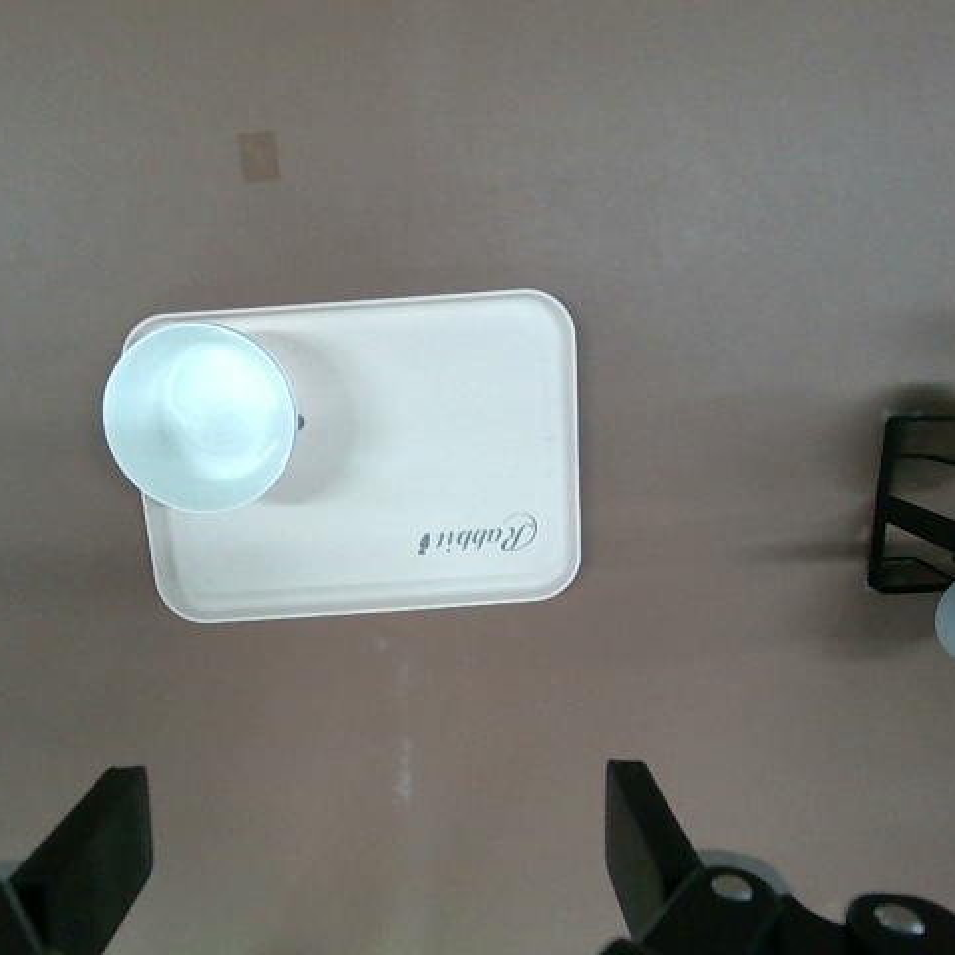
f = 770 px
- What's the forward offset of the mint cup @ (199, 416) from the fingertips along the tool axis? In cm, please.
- 36.0 cm
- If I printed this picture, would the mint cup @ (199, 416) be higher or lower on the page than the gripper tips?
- higher
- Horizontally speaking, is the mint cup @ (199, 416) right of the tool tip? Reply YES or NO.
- NO
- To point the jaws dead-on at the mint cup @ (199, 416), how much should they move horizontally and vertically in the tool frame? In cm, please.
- left by 14.5 cm, up by 7.7 cm
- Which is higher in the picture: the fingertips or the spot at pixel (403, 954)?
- the fingertips
